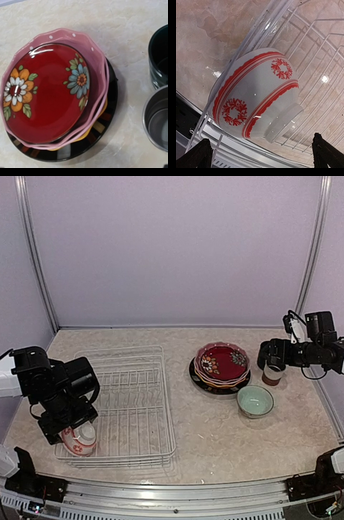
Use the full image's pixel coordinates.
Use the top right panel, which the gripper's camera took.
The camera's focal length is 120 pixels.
So how far is the bowl near (253, 94) from the point at (264, 48)?
=> 4.5 cm
which is nearer, the point at (284, 43) or the point at (218, 101)
=> the point at (218, 101)
Where along the depth axis is the bowl near (253, 94), counting from the camera?
=> 9.5 cm
Who's farther from the camera here, the point at (264, 48) or the point at (195, 87)?
=> the point at (195, 87)
Looking at this photo, is the point at (272, 49) or the point at (341, 147) farther from where the picture was taken?
=> the point at (341, 147)
Work out how far the point at (176, 99) is from the camera's viewpoint.
=> 19.3 cm
Say how far the point at (284, 43) is from the point at (176, 99).
=> 21.6 cm
